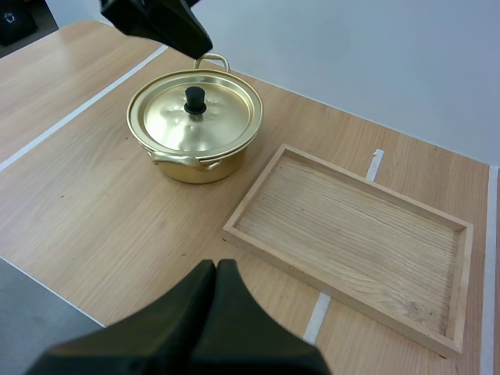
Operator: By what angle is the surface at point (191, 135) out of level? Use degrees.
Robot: 7
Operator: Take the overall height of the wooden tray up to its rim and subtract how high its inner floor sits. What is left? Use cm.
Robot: 1.7
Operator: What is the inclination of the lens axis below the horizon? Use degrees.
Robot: 53
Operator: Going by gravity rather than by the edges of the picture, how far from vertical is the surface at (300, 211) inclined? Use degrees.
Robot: 90
